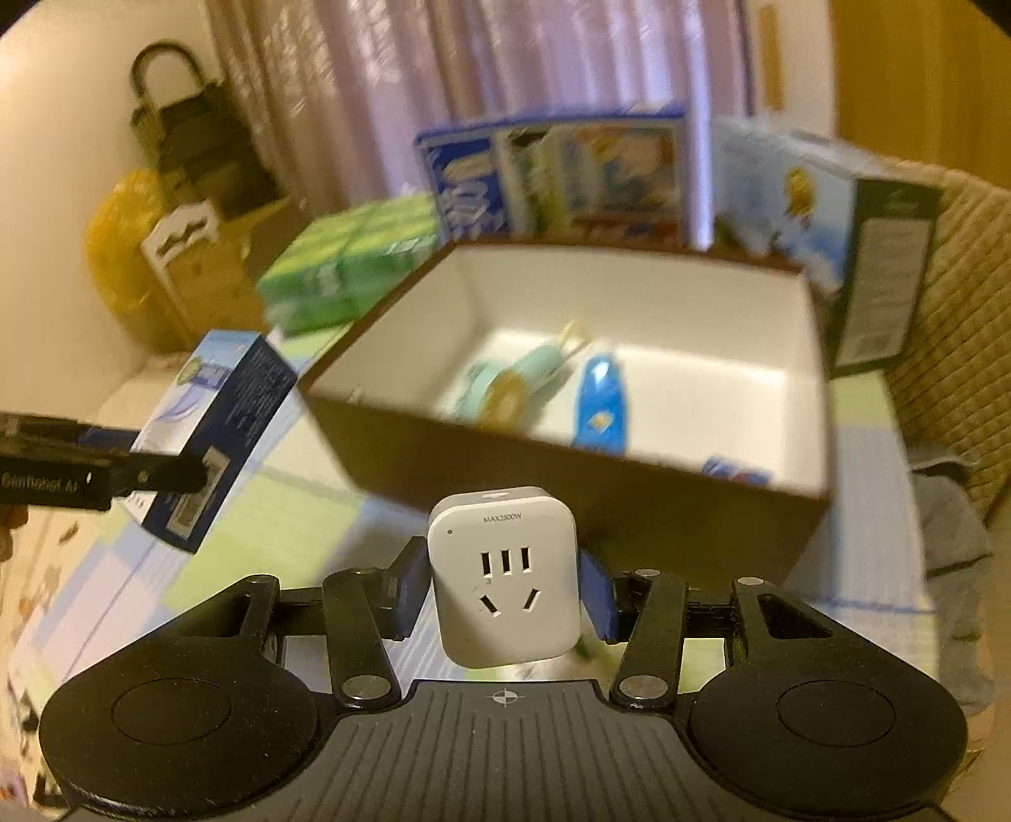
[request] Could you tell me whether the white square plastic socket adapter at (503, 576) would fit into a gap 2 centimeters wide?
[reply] No.
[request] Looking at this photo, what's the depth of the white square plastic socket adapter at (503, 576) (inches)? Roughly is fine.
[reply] About 5 inches from the camera.
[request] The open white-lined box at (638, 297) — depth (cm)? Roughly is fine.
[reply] That's 41 centimeters.
